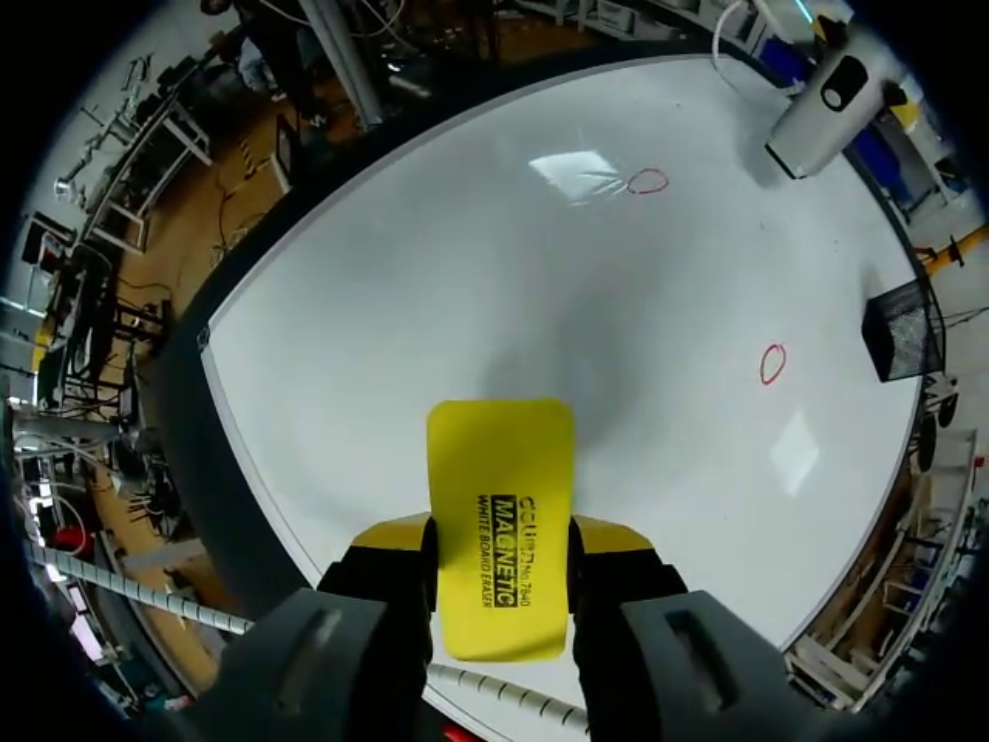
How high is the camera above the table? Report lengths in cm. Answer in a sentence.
The camera is at 18 cm.
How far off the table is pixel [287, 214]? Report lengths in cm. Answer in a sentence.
It's 0 cm up.
